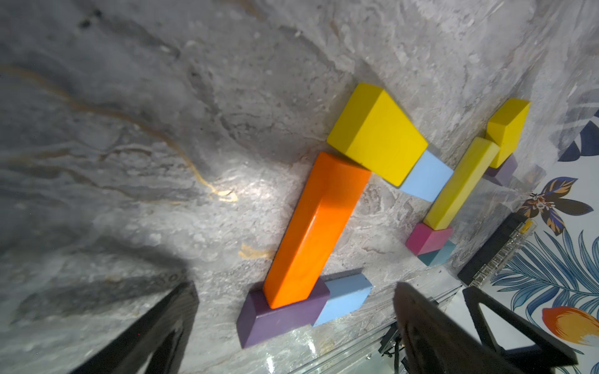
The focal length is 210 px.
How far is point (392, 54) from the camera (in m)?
0.10
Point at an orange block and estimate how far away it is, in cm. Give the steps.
Location: (316, 227)
Edge pixels: (273, 309), (346, 161)
Apparent size = √((346 - 273)² + (309 - 161)²) = 165 px
Physical size ≈ 9.3 cm
Distance from the camera = focal length × physical size / apparent size = 210 × 9.3 / 165 = 11.8 cm
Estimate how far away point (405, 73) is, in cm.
10.9
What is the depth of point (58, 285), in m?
0.07
